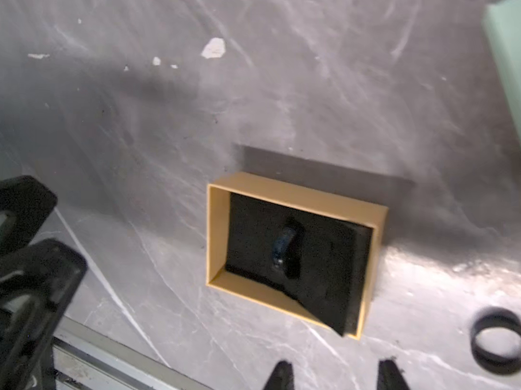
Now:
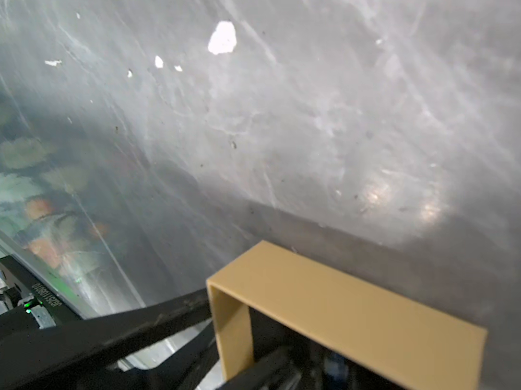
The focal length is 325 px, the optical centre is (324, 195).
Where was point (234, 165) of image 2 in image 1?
[214, 135]
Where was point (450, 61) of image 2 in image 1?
[353, 70]
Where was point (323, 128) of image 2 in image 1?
[282, 107]
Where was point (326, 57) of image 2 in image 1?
[286, 64]
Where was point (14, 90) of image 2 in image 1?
out of view
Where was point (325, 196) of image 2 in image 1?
[281, 152]
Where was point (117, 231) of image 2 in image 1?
[83, 206]
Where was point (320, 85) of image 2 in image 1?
[281, 81]
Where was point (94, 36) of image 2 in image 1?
[95, 38]
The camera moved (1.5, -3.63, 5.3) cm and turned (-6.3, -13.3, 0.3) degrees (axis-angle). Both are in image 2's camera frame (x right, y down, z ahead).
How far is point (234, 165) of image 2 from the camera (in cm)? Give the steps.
Same point in image 1: (214, 135)
Lens distortion: small
With the camera's turn undone = (214, 135) rotated by (6.3, 13.3, -0.3) degrees = (291, 101)
Shift in y = 101 − 165 = -64 px
Pixels from centre = 101 − 195 = -94 px
Depth = (focal length × move down − pixels from centre × move ahead) ÷ shift = (325 × (-3.63) − (-94) × 5.3) ÷ (-64) = (-1179.75 − (-498.2)) ÷ (-64) = -681.55 ÷ (-64) = 10.6 cm
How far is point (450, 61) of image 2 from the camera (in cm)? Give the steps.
Same point in image 1: (353, 70)
Lens distortion: small, but non-square pixels can throw off triangulation
Depth ≈ 7.0 cm
